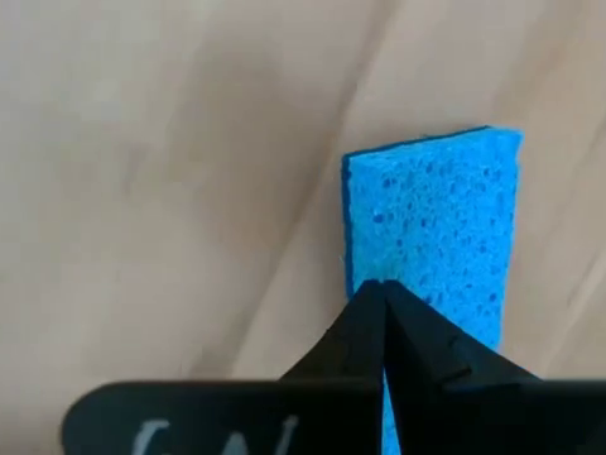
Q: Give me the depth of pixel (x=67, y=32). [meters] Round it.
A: 0.11m
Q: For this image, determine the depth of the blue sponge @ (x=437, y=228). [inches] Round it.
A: 5in
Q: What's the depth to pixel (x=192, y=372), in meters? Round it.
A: 0.14m
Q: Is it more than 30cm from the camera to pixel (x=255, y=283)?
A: No
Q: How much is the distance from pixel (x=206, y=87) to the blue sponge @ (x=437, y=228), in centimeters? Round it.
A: 8cm
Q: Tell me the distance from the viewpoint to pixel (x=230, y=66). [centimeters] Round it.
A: 12cm
